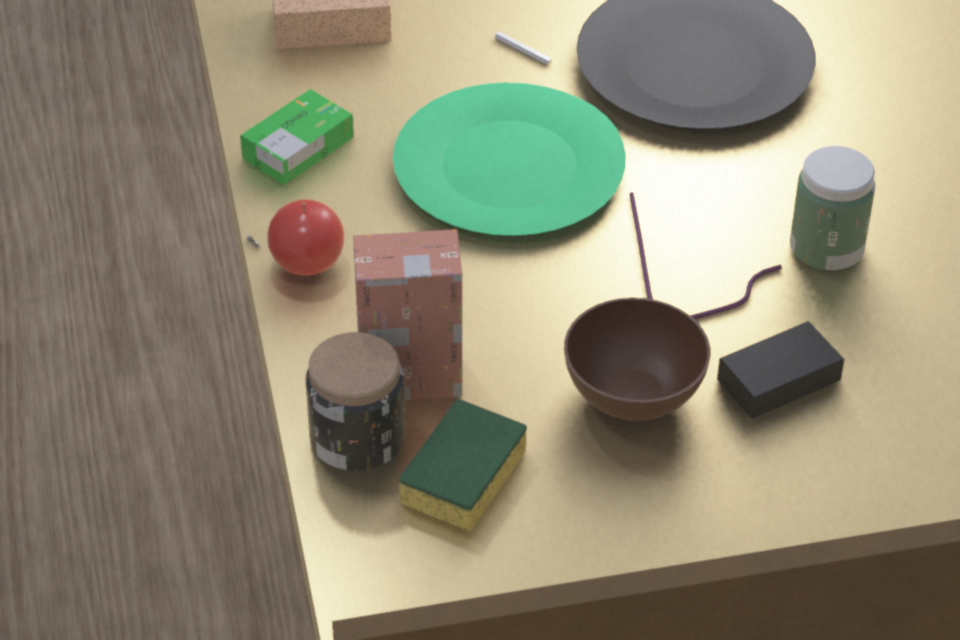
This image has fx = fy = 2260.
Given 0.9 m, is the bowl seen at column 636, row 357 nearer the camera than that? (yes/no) no
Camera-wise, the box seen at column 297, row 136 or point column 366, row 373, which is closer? Closer: point column 366, row 373
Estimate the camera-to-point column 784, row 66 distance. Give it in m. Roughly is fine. Its depth is about 2.5 m.
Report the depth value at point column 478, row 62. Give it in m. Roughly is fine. The camera is 2.5 m from point column 478, row 62.
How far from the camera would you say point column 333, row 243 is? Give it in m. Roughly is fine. It's 2.2 m away.
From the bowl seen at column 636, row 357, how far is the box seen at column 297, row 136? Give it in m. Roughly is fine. That's roughly 0.5 m.
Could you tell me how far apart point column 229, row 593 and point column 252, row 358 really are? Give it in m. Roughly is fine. Estimated: 0.4 m.
